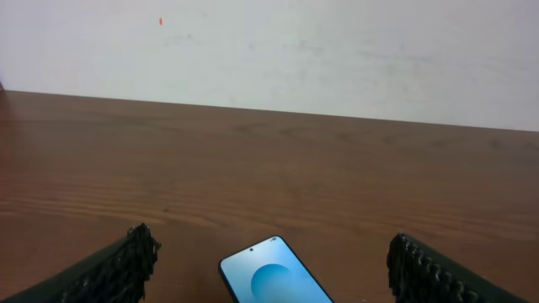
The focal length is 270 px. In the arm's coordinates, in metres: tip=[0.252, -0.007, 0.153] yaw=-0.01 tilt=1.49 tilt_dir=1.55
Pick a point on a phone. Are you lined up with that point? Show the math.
Phone: pixel (266, 276)
Going straight down, the gripper lands: below the image
Error right in the image: about 0.011 m
Error up in the image: about 0.096 m
Image right, in the arm's axes = (cos(yaw), sin(yaw)) = (cos(-0.01), sin(-0.01)) = (1.000, -0.010)
Image up, in the arm's axes = (-sin(yaw), cos(yaw)) = (0.010, 1.000)
Move = error right * image right + error up * image up = 0.011 * (1.000, -0.010) + 0.096 * (0.010, 1.000) = (0.012, 0.096) m
Goal = tip + move = (0.252, -0.007) + (0.012, 0.096) = (0.264, 0.089) m
Length of the move = sqrt(0.012^2 + 0.096^2) = 0.097 m
Lined up (within 0.02 m)? 0.097 >= 0.02, so no
